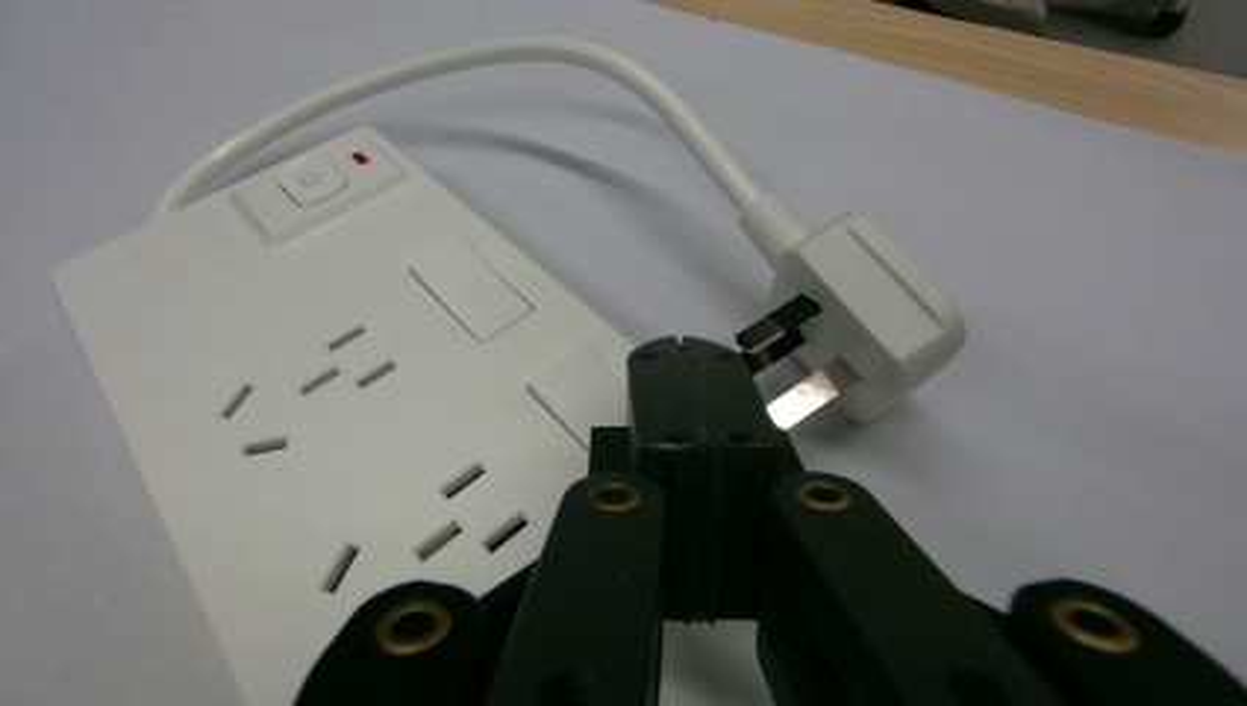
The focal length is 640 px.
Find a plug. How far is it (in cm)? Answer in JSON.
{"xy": [869, 322], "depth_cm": 11.6}
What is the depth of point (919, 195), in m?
0.189
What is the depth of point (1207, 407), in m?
0.141
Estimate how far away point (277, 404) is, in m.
0.121
